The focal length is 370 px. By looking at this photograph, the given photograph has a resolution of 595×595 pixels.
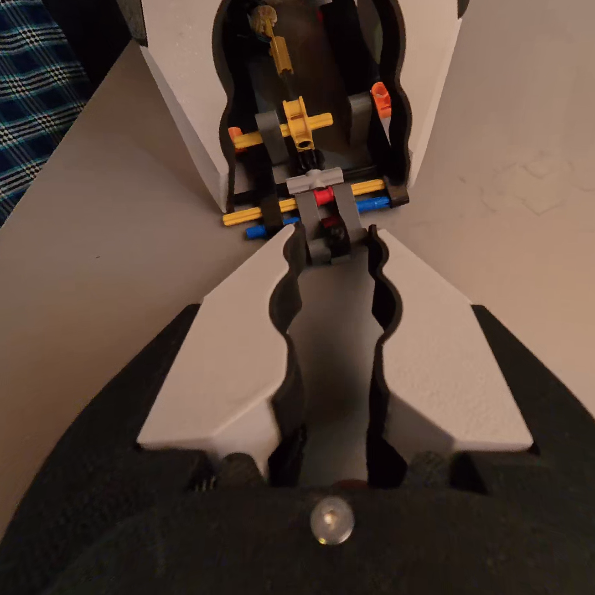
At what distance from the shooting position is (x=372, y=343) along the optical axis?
5.86 inches

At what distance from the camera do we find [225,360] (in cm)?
8.1

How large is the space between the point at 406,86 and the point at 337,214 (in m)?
0.055

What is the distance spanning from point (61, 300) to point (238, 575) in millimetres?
142

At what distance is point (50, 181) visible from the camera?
0.166 meters

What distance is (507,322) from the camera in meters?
0.147

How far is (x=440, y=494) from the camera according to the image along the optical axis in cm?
5.3

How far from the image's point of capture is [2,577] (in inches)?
2.17

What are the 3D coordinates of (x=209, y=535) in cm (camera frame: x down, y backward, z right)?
(3.0, -5.2, -1.1)

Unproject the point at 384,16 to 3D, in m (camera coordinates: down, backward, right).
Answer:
(-0.094, -0.112, 0.030)

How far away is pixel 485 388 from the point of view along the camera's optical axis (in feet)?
0.230

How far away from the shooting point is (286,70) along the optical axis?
6.19 inches

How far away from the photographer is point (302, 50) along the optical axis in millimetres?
172

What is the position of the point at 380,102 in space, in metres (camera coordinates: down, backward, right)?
(-0.087, -0.151, 0.038)

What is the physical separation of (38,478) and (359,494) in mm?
50
